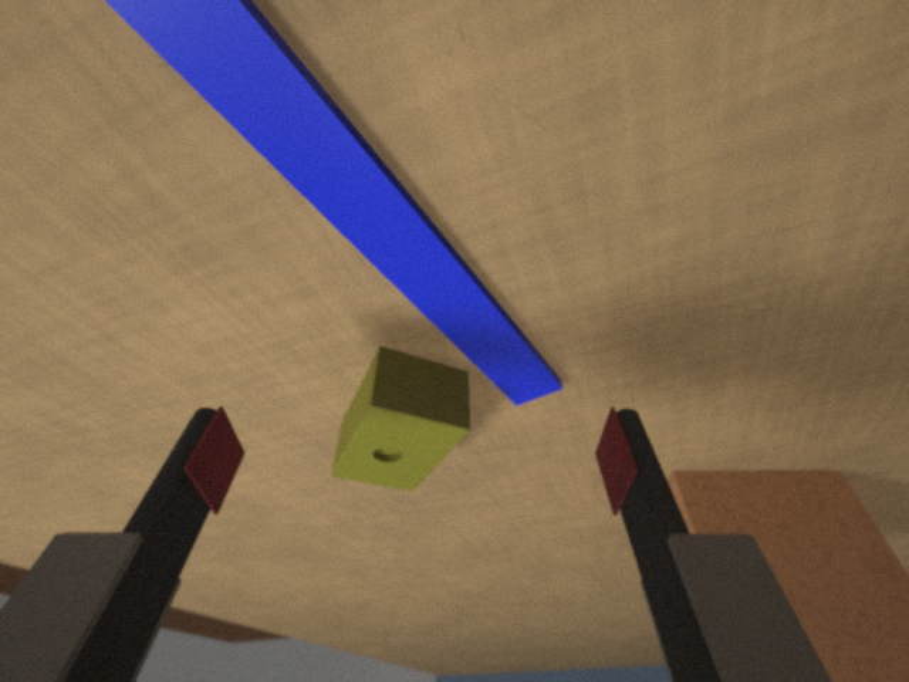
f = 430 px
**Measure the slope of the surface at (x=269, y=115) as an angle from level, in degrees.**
0

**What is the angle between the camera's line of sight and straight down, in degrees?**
47

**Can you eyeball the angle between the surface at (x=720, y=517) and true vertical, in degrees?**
0

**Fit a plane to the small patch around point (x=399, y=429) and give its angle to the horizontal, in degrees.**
0

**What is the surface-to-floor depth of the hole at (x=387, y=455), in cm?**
0.4

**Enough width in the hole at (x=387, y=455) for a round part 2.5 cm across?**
No.

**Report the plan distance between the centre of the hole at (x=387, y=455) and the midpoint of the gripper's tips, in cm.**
5.6

